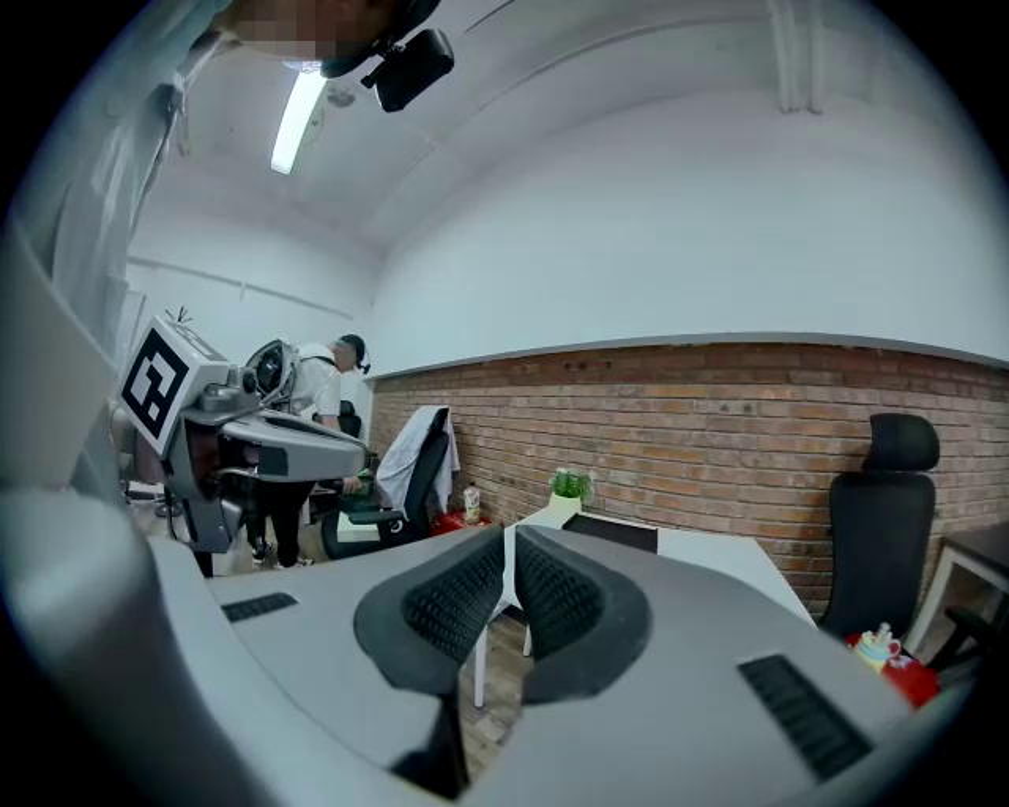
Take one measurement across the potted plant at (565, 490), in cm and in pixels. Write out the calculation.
Actual size ≈ 16.4 cm
Endpoints: (551, 489), (592, 493)
Apparent size = √((592 - 551)² + (493 - 489)²) = 41 px
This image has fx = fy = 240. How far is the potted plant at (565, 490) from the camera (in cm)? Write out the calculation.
Depth = focal length × actual size / apparent size = 240 × 16.4 / 41 = 96.0 cm
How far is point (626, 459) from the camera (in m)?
0.896
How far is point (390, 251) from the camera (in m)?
2.580
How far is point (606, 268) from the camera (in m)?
0.888
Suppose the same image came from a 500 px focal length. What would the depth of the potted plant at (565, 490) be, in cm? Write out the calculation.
Depth = focal length × actual size / apparent size = 500 × 16.4 / 41 = 200.0 cm
